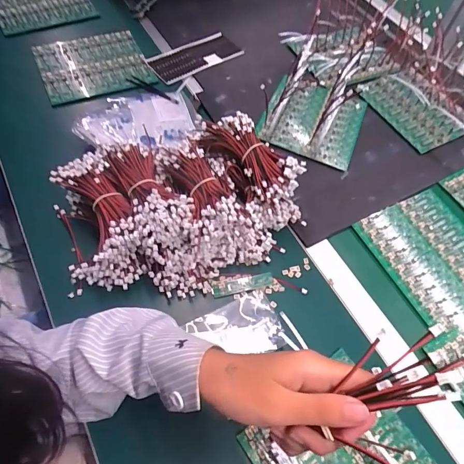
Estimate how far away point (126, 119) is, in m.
0.622
